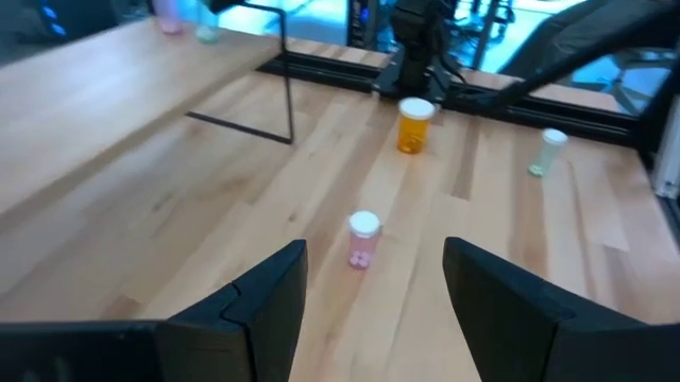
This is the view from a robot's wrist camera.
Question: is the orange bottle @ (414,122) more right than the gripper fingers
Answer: Yes.

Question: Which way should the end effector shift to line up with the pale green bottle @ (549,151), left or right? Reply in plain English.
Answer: Relative to the gripper, the pale green bottle @ (549,151) is on the right.

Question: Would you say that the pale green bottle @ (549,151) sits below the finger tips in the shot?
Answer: No.

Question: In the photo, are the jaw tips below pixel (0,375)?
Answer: No.

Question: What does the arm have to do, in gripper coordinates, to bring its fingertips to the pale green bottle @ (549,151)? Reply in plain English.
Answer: The hand-frame displacement from the fingertips to the pale green bottle @ (549,151) is 26 centimetres right, 4 centimetres down and 34 centimetres forward.

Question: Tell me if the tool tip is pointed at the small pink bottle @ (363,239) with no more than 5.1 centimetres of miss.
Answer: No.

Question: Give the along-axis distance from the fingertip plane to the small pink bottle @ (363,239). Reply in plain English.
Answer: The fingertips would come level with the small pink bottle @ (363,239) after a forward move of 19 centimetres.

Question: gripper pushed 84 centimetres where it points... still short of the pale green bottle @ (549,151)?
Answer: No.

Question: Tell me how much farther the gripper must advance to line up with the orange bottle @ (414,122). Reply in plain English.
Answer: The forward offset of the orange bottle @ (414,122) from the gripper's fingertips along the approach axis is 37 centimetres.

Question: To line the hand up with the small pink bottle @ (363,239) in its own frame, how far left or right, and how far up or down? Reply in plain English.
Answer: The in-plane displacement from the gripper axis to the small pink bottle @ (363,239) amounts to 1 centimetre right and 9 centimetres down.

